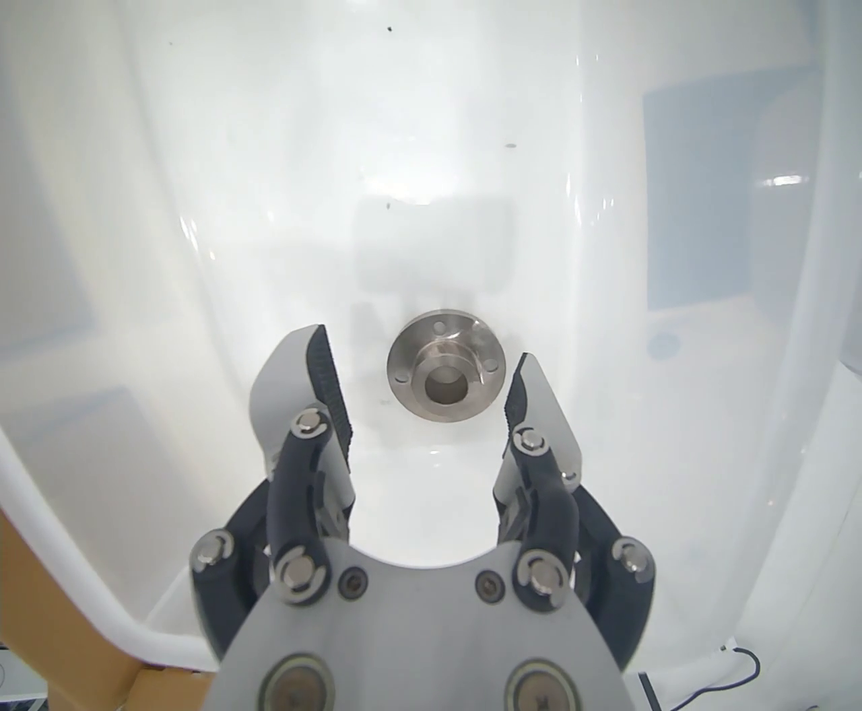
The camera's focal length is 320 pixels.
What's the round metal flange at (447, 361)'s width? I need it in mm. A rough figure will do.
54 millimeters.
